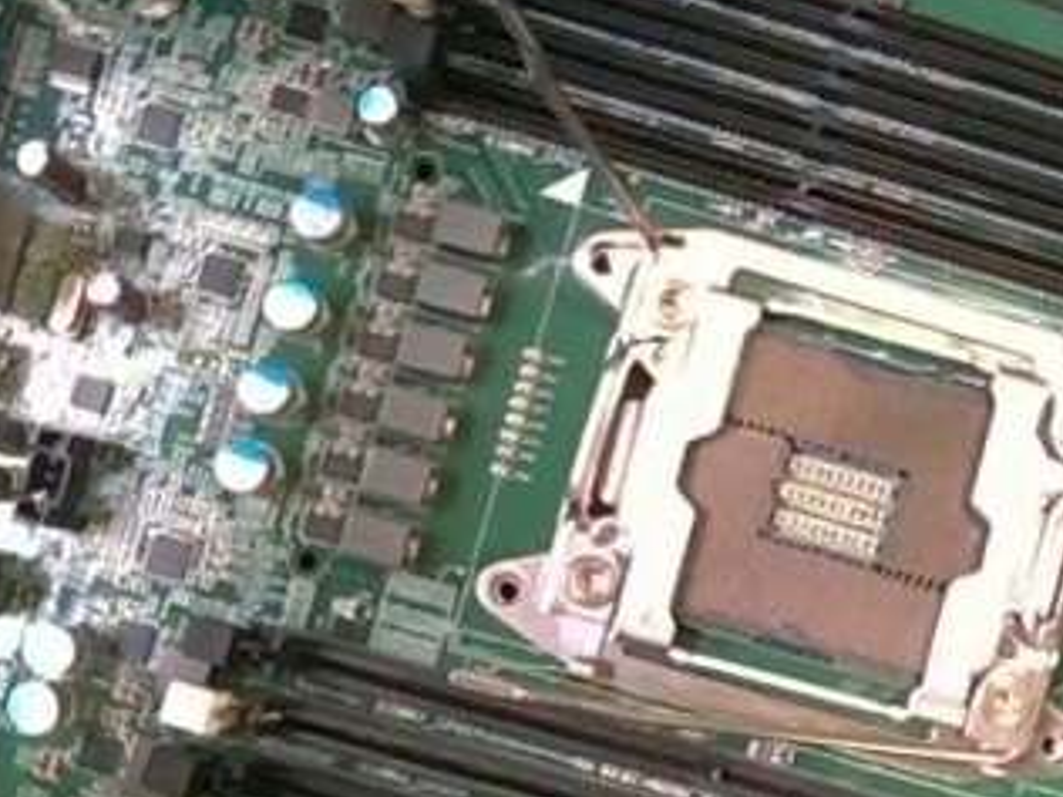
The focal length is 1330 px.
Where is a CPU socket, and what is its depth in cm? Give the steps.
Location: (815, 499)
Opposite edges: (764, 735), (889, 281)
Size in pixels = √((889 − 764)² + (735 − 281)²) = 471 px
True size ≈ 7.8 cm
Distance = focal length × true size ÷ size in pixels = 1330 × 7.8 ÷ 471 = 22.0 cm
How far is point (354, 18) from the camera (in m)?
0.214
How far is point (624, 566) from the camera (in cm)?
21.5
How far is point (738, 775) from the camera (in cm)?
21.6
